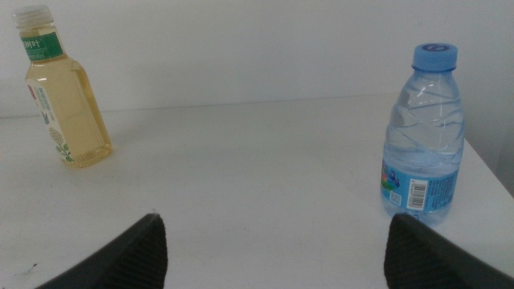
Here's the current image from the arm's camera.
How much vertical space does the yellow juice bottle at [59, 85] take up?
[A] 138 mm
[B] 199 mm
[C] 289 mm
B
